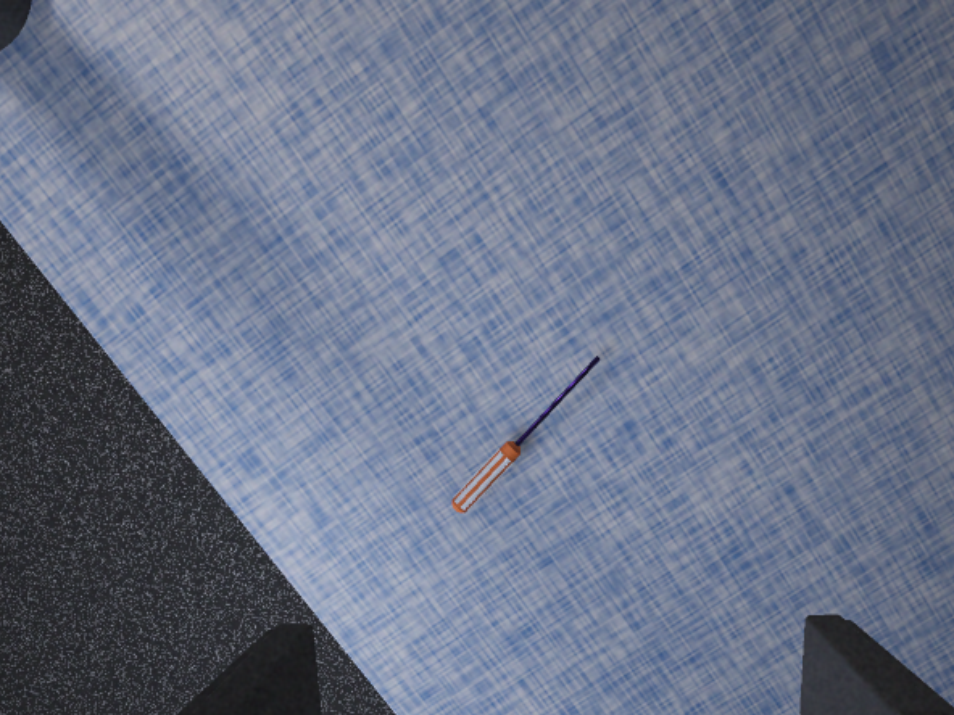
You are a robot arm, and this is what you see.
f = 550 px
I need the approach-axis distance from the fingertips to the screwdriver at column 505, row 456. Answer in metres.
Approximately 0.259 metres.
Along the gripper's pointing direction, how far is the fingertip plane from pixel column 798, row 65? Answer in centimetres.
Close to 27.5 centimetres.
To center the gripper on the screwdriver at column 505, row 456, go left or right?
Going by the photo, left.
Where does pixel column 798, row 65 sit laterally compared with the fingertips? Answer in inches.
My estimate is 6.0 inches right.
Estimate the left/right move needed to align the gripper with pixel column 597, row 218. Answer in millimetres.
Something like 27 millimetres right.
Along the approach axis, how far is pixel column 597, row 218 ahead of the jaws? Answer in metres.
0.273 metres in the pointing direction.
